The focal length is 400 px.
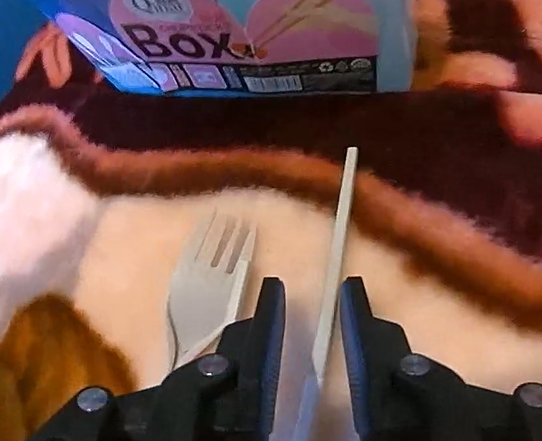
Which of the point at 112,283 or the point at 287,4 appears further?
the point at 112,283

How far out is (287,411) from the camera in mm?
123

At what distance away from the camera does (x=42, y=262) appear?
0.193 meters

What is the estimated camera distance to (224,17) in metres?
0.134

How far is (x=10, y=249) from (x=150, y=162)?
0.373 feet

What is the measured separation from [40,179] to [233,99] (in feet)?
0.448

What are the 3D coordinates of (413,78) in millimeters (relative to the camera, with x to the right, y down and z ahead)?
(71, -71, 183)

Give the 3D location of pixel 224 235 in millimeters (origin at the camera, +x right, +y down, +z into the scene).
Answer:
(-18, 6, 158)

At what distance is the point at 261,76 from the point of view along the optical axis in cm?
17.0

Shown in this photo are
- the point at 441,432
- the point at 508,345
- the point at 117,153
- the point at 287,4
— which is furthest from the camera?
the point at 117,153

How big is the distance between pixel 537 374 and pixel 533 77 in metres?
0.145

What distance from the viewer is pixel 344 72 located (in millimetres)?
162

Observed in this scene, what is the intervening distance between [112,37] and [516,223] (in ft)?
0.625

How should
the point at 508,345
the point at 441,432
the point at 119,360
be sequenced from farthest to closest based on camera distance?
1. the point at 119,360
2. the point at 508,345
3. the point at 441,432

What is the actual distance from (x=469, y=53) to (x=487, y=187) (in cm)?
9.1

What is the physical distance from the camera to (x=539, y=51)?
6.22 inches

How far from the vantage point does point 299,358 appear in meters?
0.130

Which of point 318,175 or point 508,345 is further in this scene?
point 318,175

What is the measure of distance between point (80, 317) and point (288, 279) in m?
0.102

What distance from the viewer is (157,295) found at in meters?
0.159

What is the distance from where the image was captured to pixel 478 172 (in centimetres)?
13.4

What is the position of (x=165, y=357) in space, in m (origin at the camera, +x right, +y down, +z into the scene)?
(-0.042, 0.053, 0.146)

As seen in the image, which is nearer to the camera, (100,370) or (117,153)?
(100,370)
